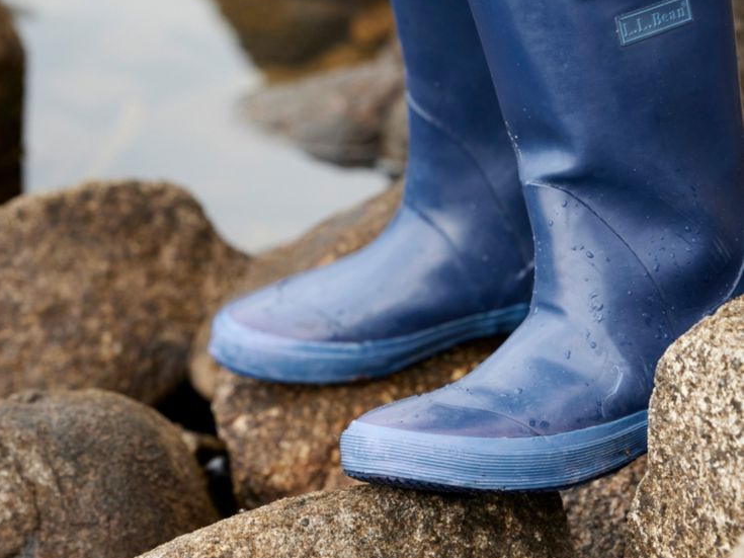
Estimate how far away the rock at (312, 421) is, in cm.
372.4
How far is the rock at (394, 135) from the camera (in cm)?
676.5
